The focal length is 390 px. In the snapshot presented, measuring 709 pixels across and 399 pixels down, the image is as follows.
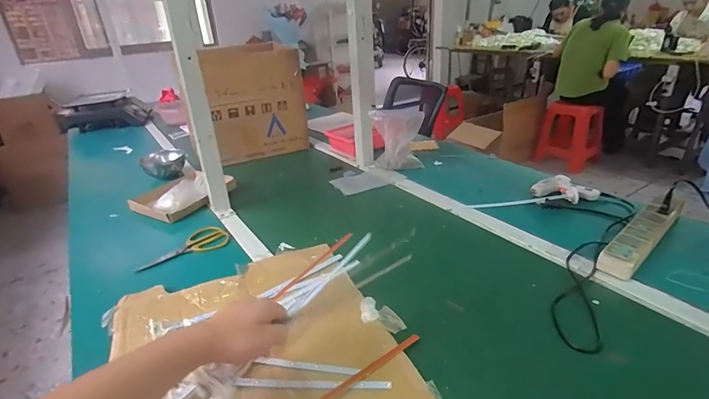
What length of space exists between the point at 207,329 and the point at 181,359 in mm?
32

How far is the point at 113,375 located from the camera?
32.0cm

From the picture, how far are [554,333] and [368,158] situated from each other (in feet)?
2.443

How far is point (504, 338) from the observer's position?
0.597 metres

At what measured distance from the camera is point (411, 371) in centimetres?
50.3

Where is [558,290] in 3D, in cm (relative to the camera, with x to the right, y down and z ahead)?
(32.8, 14.7, 62.7)

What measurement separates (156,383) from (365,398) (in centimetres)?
24.1

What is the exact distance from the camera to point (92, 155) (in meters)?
1.514

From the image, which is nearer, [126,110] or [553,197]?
[553,197]

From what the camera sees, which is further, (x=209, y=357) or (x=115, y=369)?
(x=209, y=357)

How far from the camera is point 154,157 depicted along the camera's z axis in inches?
46.73

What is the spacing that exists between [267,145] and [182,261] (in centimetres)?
62.7

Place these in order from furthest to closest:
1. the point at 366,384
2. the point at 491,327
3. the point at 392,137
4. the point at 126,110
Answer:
the point at 126,110, the point at 392,137, the point at 491,327, the point at 366,384

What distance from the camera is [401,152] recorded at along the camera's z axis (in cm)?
112.4

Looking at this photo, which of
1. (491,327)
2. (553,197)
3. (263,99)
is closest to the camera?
(491,327)

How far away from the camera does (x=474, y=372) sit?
594 mm

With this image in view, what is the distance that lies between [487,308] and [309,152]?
3.047ft

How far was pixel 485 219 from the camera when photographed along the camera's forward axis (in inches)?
34.04

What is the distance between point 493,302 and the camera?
0.635 meters

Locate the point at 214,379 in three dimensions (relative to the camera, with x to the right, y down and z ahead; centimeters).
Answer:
(-14.4, 18.6, 40.3)

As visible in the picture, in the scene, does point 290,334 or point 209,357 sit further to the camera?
point 290,334

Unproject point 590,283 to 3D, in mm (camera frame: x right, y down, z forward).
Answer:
(400, 142, 661)
